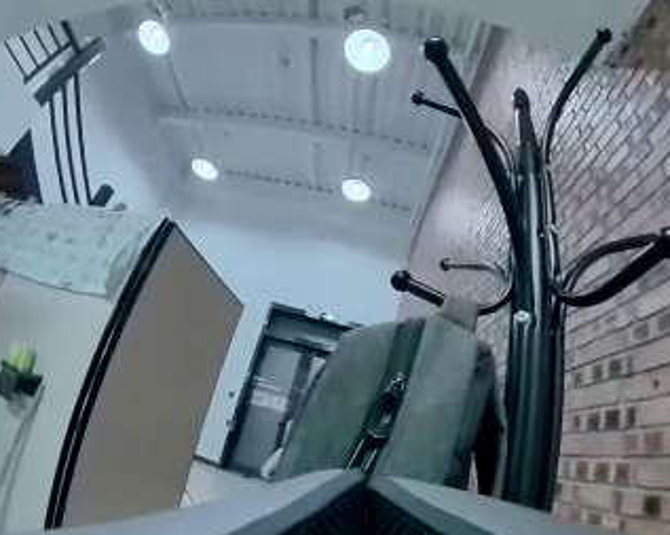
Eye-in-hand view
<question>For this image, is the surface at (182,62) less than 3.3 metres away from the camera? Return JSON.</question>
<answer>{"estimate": false}</answer>
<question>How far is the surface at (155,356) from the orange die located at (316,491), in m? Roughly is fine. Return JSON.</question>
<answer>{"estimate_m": null}</answer>
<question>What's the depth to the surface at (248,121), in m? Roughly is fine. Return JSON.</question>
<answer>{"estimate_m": 5.1}</answer>
